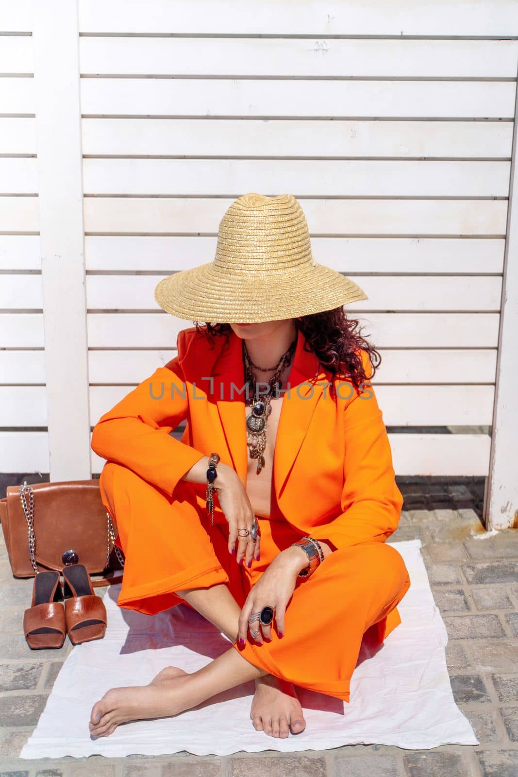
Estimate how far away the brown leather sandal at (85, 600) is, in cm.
317.6
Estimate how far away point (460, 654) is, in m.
3.004
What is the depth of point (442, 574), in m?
3.600
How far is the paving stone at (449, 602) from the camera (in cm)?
339.6
